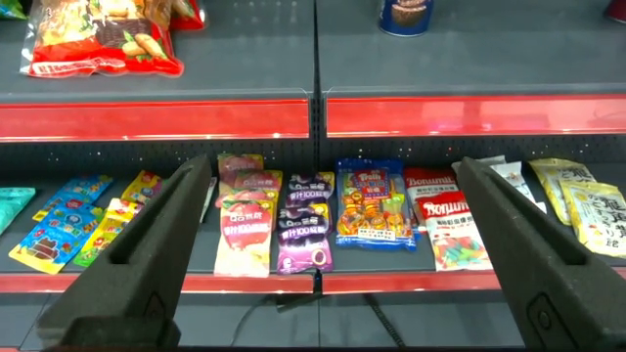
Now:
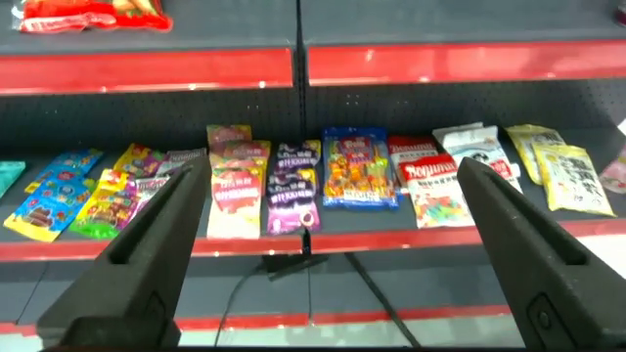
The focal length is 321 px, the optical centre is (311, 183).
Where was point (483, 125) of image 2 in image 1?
[506, 160]
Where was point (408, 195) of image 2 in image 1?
[426, 233]
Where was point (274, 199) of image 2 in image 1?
[285, 235]
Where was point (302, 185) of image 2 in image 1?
[314, 220]
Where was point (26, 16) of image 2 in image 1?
[35, 59]
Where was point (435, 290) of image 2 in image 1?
[452, 329]
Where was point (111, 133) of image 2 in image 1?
[121, 159]
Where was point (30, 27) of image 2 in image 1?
[38, 71]
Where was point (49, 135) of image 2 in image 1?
[60, 160]
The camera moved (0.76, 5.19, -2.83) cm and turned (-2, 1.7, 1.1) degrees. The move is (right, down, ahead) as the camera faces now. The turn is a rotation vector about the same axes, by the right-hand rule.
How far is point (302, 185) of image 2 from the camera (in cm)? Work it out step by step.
Same point in image 1: (314, 220)
Lens distortion: small
Without the rotation = (314, 220) rotated by (2, -1.7, -1.1) degrees = (305, 209)
Disparity in y = 209 - 185 = 24 px
Pixels from centre = 209 - 183 = 26 px
Depth = (focal length × move down - pixels from centre × move ahead) / disparity = (321 × 5.19 - 26 × (-2.83)) / 24 = (1665.99 - (-73.58)) / 24 = 1739.57 / 24 = 72.5 cm
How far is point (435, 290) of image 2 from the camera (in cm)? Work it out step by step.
Same point in image 1: (452, 329)
Lens distortion: small
Without the rotation = (452, 329) rotated by (2, -1.7, -1.1) degrees = (441, 311)
Disparity in y = 311 - 290 = 21 px
Pixels from centre = 311 - 183 = 128 px
Depth = (focal length × move down - pixels from centre × move ahead) / disparity = (321 × 5.19 - 128 × (-2.83)) / 21 = (1665.99 - (-362.24)) / 21 = 2028.23 / 21 = 96.6 cm
